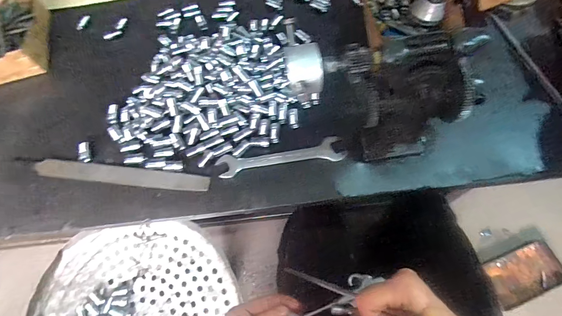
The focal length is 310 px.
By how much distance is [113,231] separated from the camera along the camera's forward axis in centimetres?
59.9

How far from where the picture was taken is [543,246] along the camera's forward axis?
894mm

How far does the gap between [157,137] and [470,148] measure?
1.464ft

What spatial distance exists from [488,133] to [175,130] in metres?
0.451

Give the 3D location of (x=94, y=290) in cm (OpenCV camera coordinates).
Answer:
(-35.5, 25.1, 58.0)

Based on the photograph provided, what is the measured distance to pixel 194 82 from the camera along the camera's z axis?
1.454ft

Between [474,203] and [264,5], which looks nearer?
[264,5]

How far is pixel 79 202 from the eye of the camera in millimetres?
435

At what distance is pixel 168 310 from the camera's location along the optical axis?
56.1cm

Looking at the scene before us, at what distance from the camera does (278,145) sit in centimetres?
43.7

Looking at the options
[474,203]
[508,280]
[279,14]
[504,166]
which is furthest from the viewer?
[474,203]

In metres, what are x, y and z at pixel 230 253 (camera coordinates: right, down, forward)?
(-0.153, 0.293, 0.933)

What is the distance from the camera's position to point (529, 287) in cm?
86.3

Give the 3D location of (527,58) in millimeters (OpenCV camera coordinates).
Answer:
(379, -152, 470)

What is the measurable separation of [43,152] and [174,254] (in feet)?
0.909

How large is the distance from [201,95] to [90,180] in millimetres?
195

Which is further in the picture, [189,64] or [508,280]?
[508,280]

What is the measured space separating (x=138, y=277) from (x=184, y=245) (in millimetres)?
106

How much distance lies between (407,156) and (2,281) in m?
1.312

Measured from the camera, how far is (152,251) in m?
0.585

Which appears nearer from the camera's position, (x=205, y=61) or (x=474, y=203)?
(x=205, y=61)

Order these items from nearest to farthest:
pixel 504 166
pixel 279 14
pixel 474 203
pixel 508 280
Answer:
pixel 504 166
pixel 279 14
pixel 508 280
pixel 474 203

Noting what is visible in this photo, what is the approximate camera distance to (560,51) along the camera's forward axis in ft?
1.546
